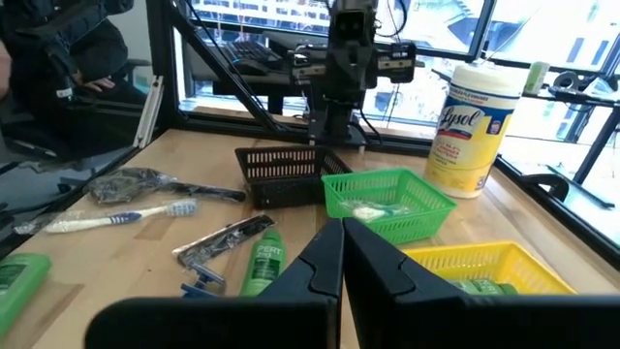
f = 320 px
Check: point (391, 56) nearer than 70 centimeters to camera? -> Yes.
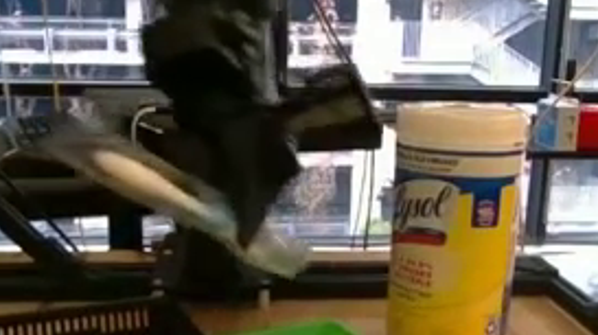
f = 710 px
Check: point (121, 226) nearer than 300 centimeters to camera? -> Yes.
